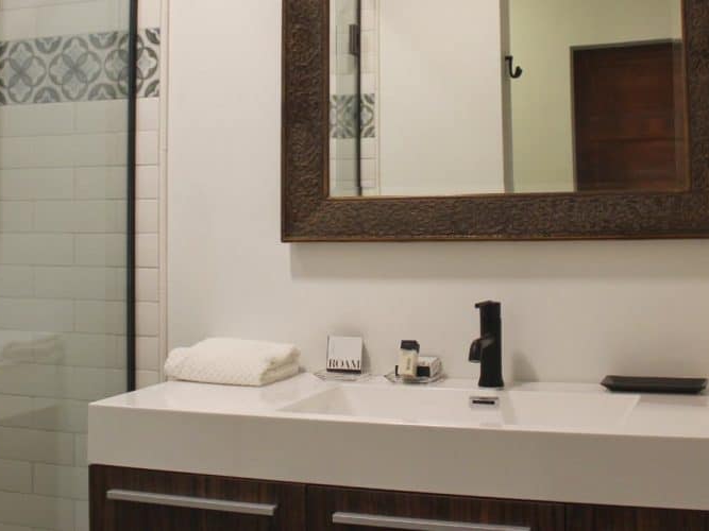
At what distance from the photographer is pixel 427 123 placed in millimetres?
1747

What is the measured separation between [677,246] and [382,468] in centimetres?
83

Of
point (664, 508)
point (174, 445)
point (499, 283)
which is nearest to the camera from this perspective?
point (664, 508)

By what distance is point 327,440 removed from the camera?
4.30 feet

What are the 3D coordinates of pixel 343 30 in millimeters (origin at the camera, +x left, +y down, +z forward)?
(26, -582, 1815)

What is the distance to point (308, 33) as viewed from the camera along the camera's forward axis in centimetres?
182

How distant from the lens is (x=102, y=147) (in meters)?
1.88

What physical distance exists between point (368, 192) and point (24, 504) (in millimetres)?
1033

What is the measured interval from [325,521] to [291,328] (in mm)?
634

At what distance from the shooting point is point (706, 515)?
3.75ft

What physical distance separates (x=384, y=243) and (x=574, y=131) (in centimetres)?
51

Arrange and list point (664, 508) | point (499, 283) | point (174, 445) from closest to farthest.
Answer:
1. point (664, 508)
2. point (174, 445)
3. point (499, 283)

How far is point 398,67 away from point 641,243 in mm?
701

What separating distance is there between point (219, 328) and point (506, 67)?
970 mm

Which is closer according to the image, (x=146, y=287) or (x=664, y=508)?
(x=664, y=508)

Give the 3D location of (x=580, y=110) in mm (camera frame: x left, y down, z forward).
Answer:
(-506, -346, 1635)

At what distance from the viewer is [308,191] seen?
1.81 metres

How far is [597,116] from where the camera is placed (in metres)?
1.62

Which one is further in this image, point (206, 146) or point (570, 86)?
point (206, 146)

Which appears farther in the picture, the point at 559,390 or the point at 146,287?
the point at 146,287

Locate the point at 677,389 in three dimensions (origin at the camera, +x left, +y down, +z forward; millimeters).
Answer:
(-656, 251, 1482)

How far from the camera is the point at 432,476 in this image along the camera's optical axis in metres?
1.26

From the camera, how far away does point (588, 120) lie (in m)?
1.63
